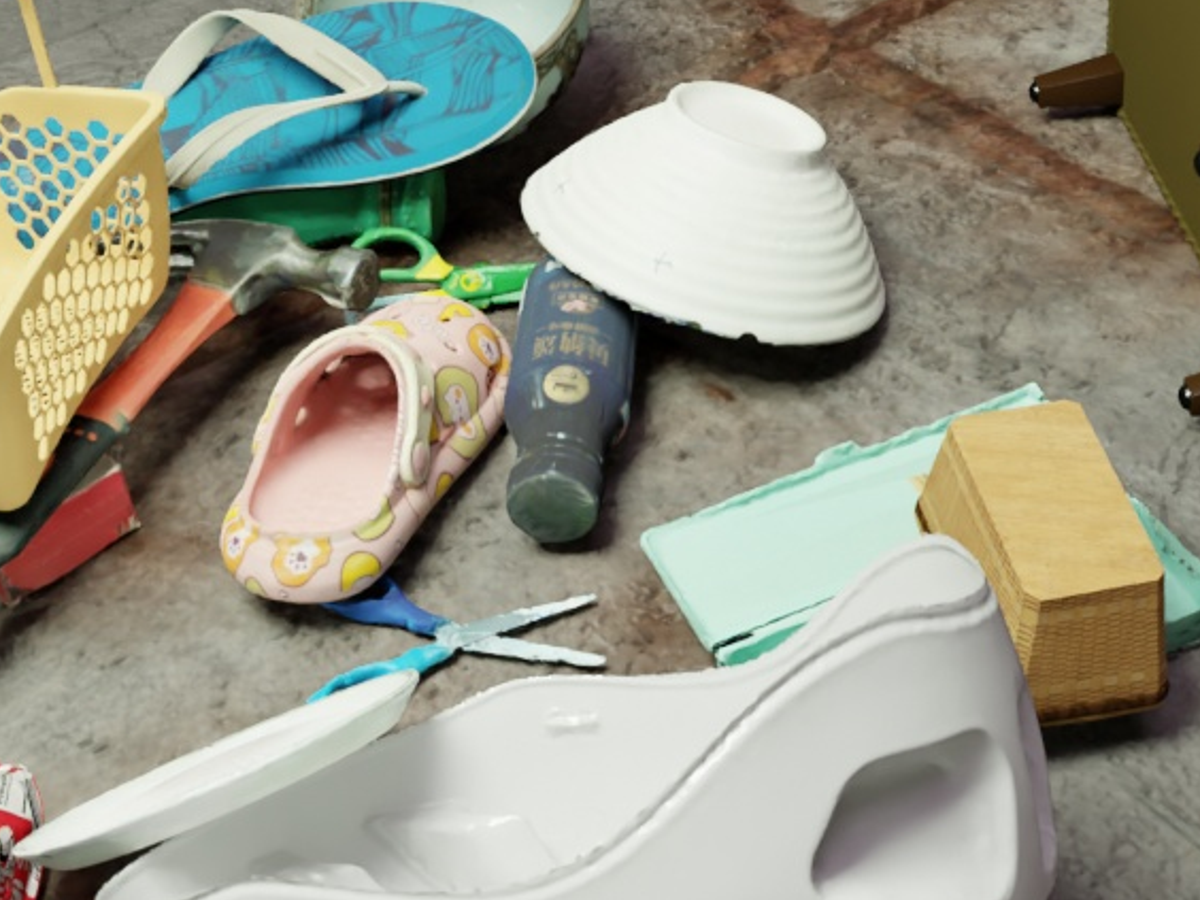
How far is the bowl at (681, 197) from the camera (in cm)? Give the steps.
Edges: (520, 211), (859, 211)
Physical size ≈ 15.7 cm
Apparent size = 859 - 520 = 339 px
Focal length ≈ 1950 px
Depth = focal length × physical size / apparent size = 1950 × 15.7 / 339 = 90.3 cm
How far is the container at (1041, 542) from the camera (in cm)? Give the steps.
Edges: (978, 414), (1135, 712)
Physical size ≈ 12.4 cm
Apparent size = √((1135 - 978)² + (712 - 414)²) = 337 px
Depth = focal length × physical size / apparent size = 1950 × 12.4 / 337 = 71.8 cm
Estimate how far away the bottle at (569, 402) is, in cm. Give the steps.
Edges: (582, 278), (544, 545)
Physical size ≈ 12.0 cm
Apparent size = √((582 - 544)² + (545 - 278)²) = 270 px
Depth = focal length × physical size / apparent size = 1950 × 12.0 / 270 = 86.7 cm
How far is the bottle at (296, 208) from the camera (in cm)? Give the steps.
Edges: (179, 216), (446, 197)
Physical size ≈ 13.9 cm
Apparent size = √((446 - 179)² + (216 - 197)²) = 268 px
Depth = focal length × physical size / apparent size = 1950 × 13.9 / 268 = 101.1 cm
